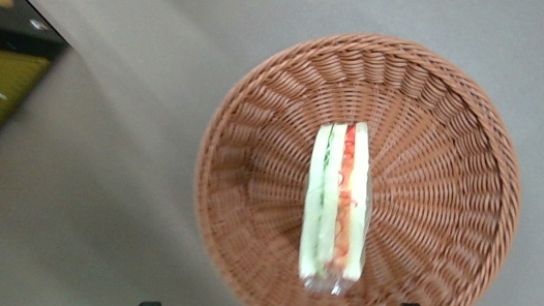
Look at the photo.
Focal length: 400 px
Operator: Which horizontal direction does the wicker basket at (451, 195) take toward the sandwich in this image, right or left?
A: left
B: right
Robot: A
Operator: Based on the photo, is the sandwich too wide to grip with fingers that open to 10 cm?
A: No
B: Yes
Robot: A
